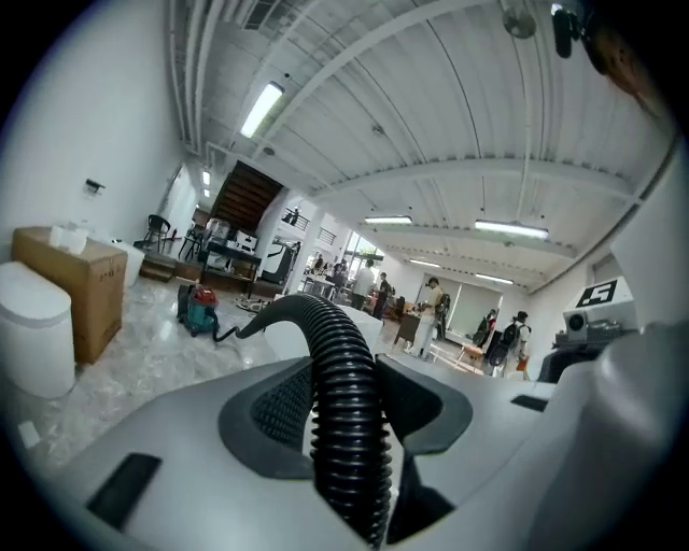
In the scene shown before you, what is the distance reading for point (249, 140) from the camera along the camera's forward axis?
2332 mm

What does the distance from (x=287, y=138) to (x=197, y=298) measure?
2751 mm

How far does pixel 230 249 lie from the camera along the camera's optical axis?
255.3cm

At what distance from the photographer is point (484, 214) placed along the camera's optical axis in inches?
89.82

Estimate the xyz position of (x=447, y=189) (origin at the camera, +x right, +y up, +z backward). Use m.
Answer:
(1.690, 1.437, -2.207)

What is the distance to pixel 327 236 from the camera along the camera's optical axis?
17.773 ft

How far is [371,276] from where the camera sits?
3.894 meters

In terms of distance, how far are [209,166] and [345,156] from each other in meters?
3.800

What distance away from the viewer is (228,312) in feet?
6.800

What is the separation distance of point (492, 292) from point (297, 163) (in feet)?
22.806

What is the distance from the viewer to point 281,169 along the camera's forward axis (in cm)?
312.1

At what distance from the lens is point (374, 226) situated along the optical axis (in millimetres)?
4806

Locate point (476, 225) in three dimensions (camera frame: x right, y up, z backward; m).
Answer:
(2.205, 0.873, -2.201)

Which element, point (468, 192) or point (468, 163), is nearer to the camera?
point (468, 163)

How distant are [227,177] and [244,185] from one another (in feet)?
2.177

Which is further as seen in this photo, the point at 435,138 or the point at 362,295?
the point at 362,295

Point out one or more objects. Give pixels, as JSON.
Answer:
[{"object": "hose", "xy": [339, 399]}]
